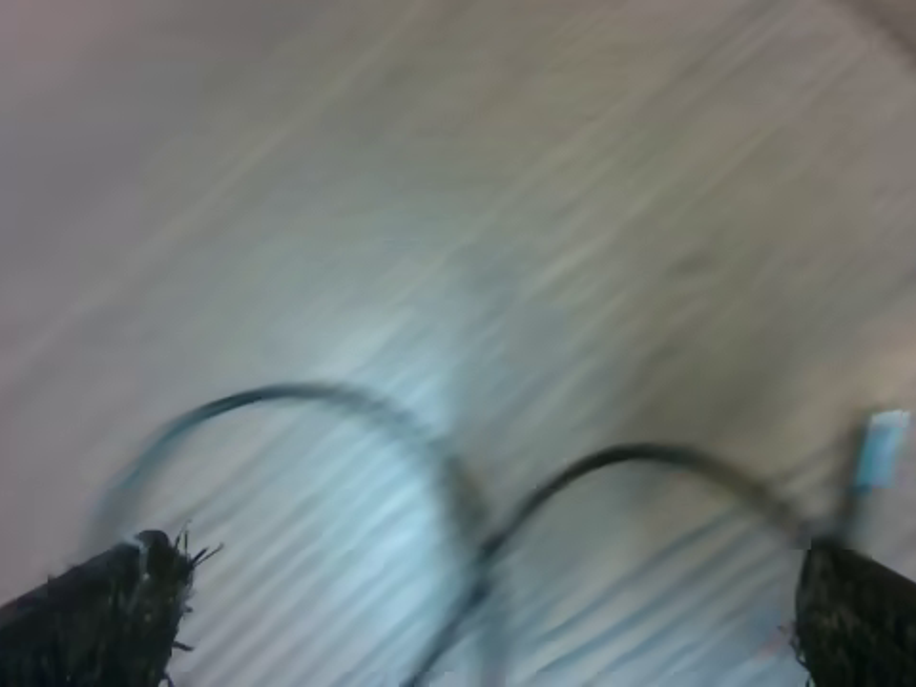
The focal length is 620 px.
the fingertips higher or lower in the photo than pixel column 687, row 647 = higher
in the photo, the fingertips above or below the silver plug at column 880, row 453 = below
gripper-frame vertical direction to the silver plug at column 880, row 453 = down
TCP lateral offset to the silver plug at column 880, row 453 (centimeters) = 14.0 right
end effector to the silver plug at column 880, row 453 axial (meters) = 0.118
